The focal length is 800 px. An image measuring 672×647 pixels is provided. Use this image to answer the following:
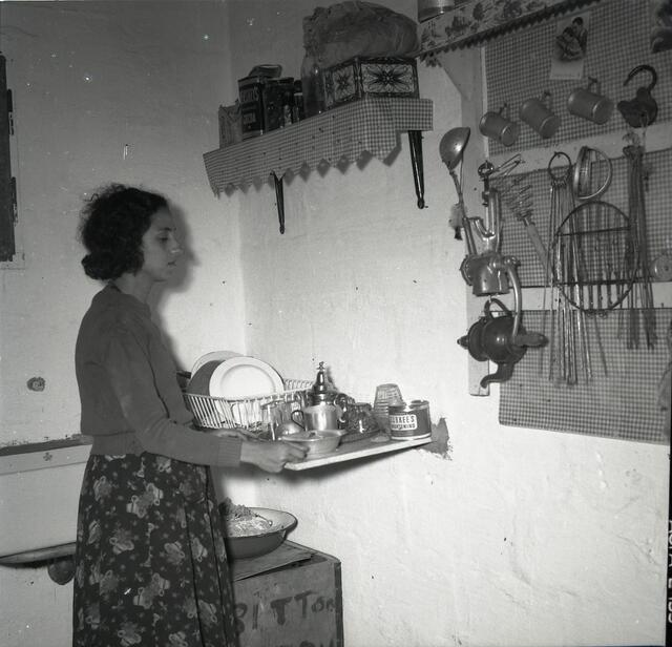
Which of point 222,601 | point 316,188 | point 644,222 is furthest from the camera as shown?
point 316,188

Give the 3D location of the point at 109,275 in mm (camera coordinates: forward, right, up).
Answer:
(1846, -523, 110)

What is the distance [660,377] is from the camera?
152 cm

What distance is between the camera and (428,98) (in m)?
1.99

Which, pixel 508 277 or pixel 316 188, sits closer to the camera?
pixel 508 277

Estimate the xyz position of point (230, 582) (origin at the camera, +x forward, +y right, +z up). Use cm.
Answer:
(199, -26, -65)

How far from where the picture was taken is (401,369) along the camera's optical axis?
213 cm

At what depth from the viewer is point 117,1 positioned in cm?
249

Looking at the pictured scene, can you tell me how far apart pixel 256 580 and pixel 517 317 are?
103 cm

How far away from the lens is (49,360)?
237cm

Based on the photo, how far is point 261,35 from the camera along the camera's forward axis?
8.48 ft

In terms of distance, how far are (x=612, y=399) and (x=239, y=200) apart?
1539 millimetres

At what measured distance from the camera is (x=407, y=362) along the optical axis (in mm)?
2115

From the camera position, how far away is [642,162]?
151 cm

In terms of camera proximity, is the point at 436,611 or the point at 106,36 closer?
the point at 436,611

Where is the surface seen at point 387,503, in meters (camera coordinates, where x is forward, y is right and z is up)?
(2.21, 0.14, -0.50)

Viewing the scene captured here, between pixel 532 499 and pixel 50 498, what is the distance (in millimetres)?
1366

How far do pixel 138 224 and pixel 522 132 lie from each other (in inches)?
35.4

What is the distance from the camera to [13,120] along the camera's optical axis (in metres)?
2.32

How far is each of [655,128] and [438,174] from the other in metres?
0.60

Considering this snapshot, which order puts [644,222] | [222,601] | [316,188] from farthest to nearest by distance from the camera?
[316,188] > [222,601] > [644,222]

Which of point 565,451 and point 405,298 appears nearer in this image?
point 565,451

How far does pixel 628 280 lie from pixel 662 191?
0.18m
